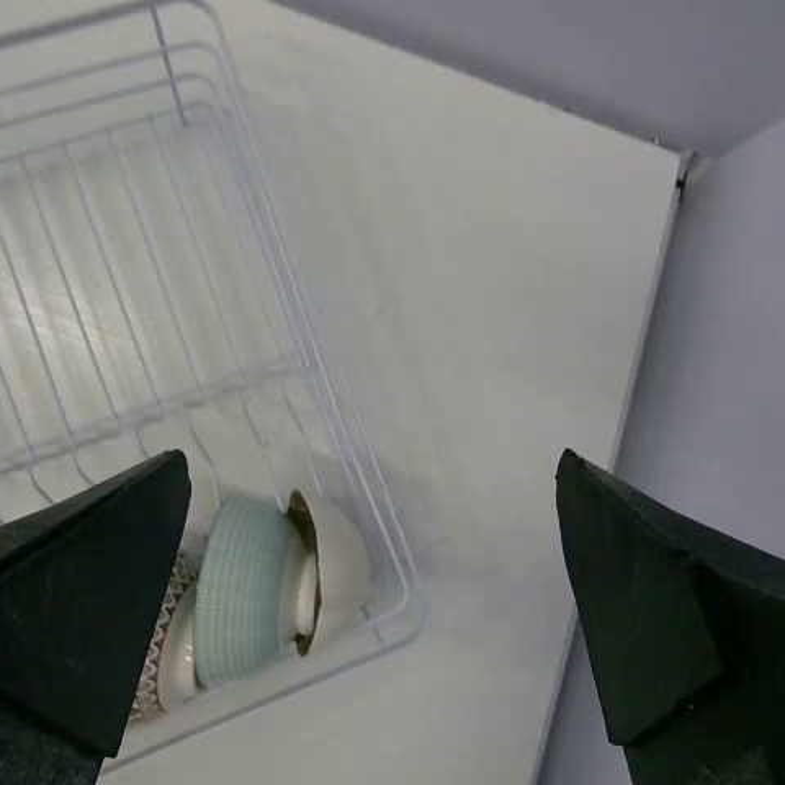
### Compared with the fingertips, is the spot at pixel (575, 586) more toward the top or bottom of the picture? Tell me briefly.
The spot at pixel (575, 586) is closer to the bottom edge than the fingertips.

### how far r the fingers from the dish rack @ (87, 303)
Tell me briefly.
My estimate: 15.0 inches.

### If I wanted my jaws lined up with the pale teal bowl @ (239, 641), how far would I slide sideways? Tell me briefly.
3.0 inches left, more or less.

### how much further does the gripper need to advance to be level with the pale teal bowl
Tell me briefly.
Roughly 1.3 inches.

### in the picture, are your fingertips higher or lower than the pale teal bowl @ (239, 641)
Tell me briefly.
The fingertips are higher in the picture.

